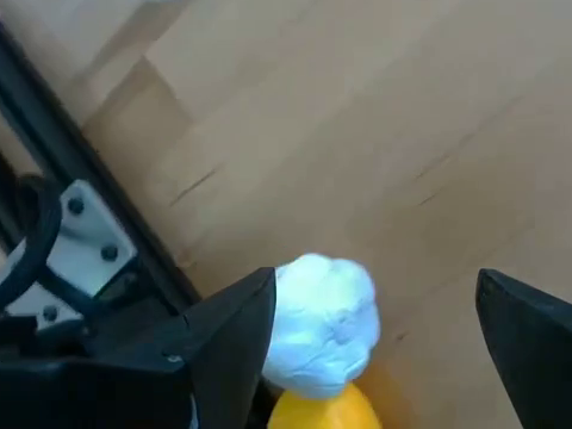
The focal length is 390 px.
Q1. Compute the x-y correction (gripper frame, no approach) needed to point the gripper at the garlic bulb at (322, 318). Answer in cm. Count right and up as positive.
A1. [-1, -3]

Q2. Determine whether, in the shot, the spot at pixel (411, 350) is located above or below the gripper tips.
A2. below

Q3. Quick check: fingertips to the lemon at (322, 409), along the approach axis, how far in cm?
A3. 3

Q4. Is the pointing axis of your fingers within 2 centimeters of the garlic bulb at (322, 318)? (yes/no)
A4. no

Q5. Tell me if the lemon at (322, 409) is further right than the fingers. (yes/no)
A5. no

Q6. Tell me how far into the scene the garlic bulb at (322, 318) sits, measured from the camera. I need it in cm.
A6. 15

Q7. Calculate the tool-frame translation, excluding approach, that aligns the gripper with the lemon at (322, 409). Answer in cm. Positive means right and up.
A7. [-1, -8]

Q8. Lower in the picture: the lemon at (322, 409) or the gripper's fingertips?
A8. the lemon at (322, 409)

